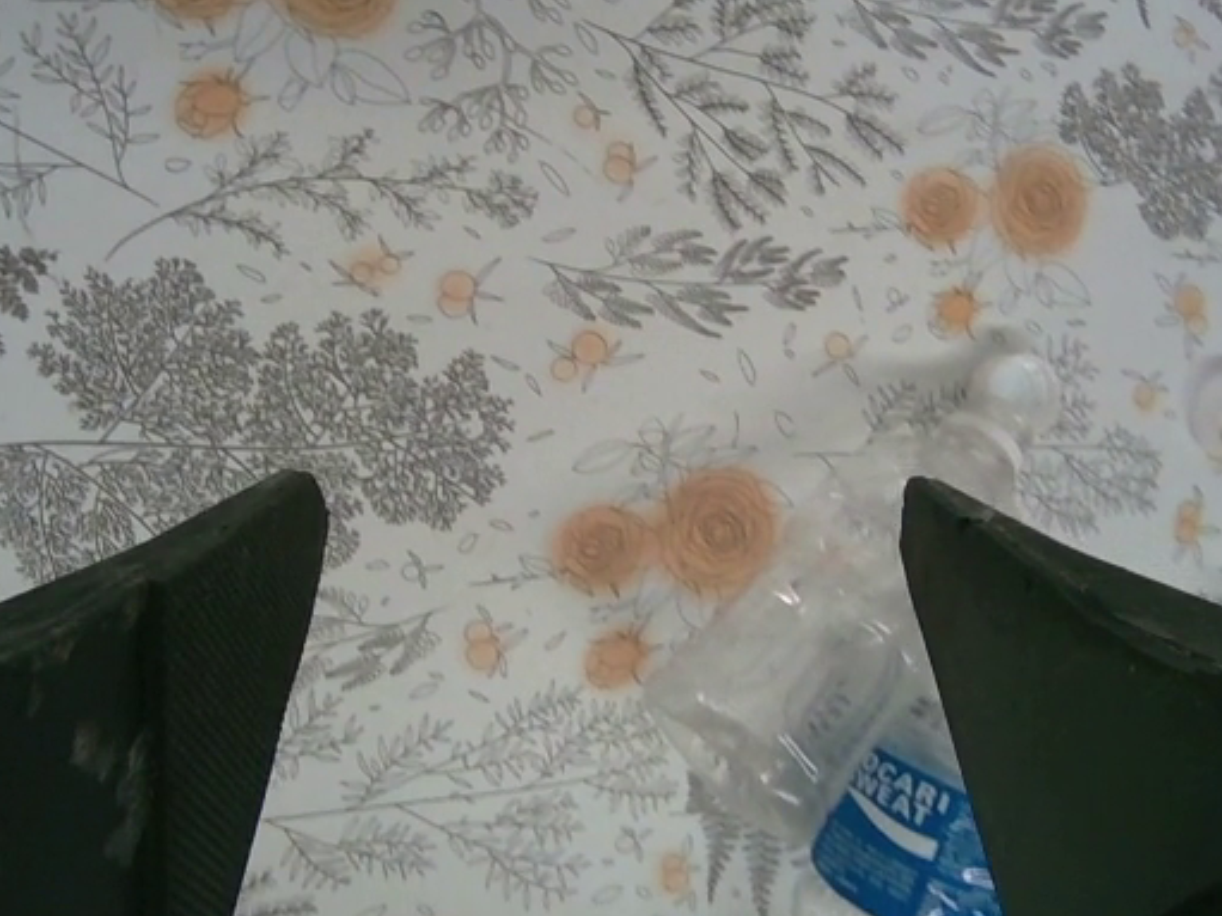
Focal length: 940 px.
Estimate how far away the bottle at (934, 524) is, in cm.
33.8
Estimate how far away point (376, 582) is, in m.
0.30
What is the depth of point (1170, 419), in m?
0.37
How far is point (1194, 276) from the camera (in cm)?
36.7
